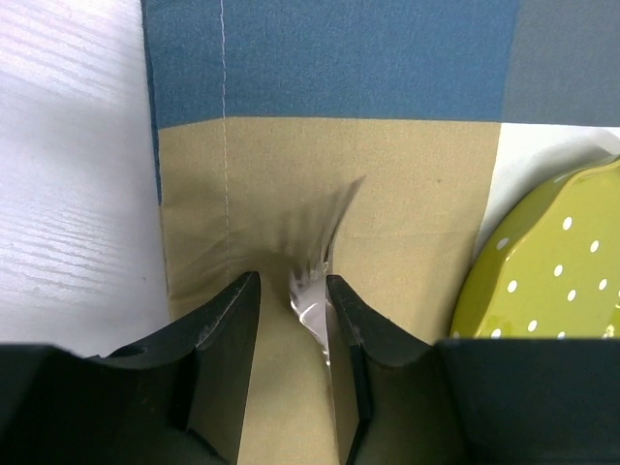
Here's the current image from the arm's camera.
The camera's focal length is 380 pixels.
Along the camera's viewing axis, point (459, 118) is 165 mm out.
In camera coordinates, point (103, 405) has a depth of 44 mm.
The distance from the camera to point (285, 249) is 148 mm.
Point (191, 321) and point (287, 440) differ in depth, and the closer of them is point (191, 321).
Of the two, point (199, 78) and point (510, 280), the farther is point (510, 280).
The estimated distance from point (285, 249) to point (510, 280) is 129 mm.
